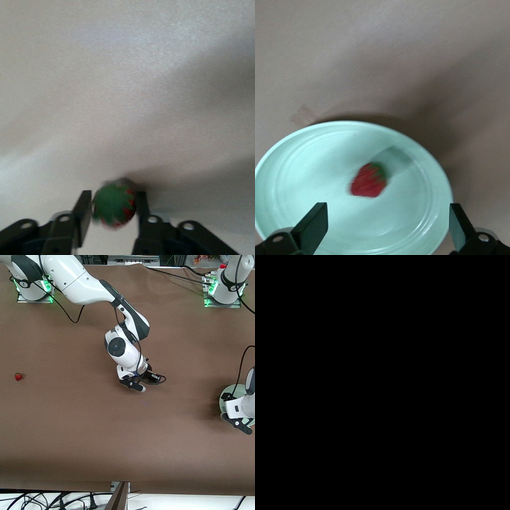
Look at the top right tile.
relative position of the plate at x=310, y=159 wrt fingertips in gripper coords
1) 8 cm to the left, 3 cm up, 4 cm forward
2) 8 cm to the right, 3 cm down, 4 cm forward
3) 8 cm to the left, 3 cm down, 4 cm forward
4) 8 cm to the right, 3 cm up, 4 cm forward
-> 1)
